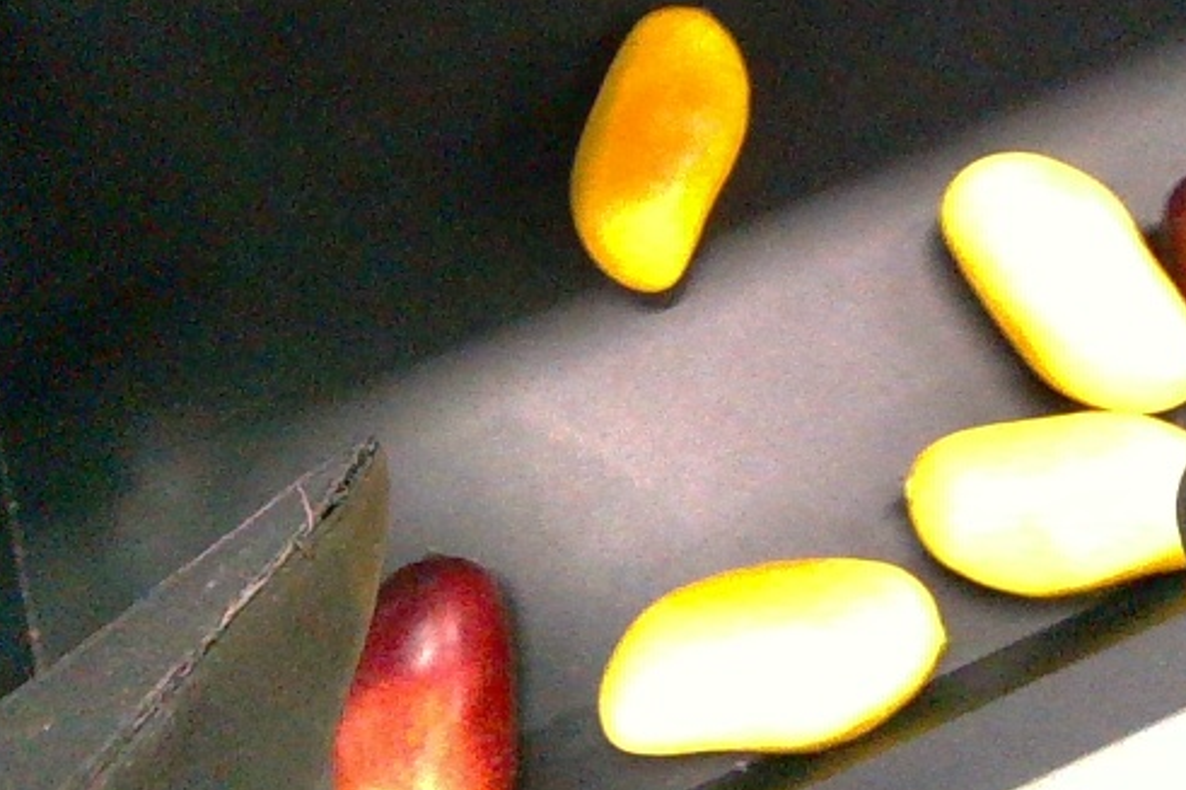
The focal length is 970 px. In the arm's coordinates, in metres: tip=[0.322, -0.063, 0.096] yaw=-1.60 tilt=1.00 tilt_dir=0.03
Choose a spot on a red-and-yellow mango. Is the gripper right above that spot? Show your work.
Red-and-yellow mango: at (443, 711)
Where the gripper would land: (785, 653)
Error right in the picture ≈ -0.102 m
Error up in the picture ≈ -0.017 m
Picture right, in the arm's axes = (cos(yaw), sin(yaw)) = (cos(-1.60), sin(-1.60)) = (-0.029, -1.000)
Picture up, in the arm's axes = (-sin(yaw), cos(yaw)) = (1.000, -0.029)
Move = error right · picture right + error up · picture up = -0.102 · (-0.029, -1.000) + (-0.017) · (1.000, -0.029) = (-0.014, 0.102) m
Goal = tip + move = (0.322, -0.063) + (-0.014, 0.102) = (0.308, 0.039) m
Distance to move = √((-0.014)² + 0.102²) = 0.103 m
Lined up (within 0.02 m)? 0.103 ≥ 0.02, so no
